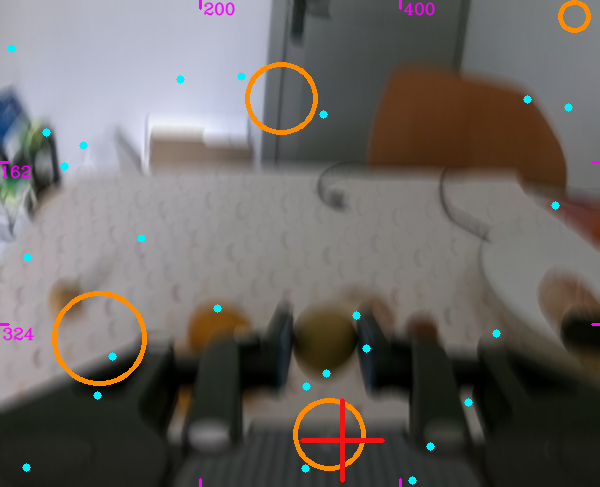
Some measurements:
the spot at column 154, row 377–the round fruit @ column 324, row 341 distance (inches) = 3
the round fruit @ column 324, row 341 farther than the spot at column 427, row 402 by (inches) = 3
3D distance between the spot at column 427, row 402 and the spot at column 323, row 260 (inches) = 12
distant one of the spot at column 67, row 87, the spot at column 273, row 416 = spot at column 67, row 87
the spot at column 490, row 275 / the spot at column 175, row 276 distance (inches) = 10
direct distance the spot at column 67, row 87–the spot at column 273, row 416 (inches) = 72
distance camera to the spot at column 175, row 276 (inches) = 13
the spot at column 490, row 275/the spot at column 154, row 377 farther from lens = spot at column 490, row 275
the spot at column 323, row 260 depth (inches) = 15
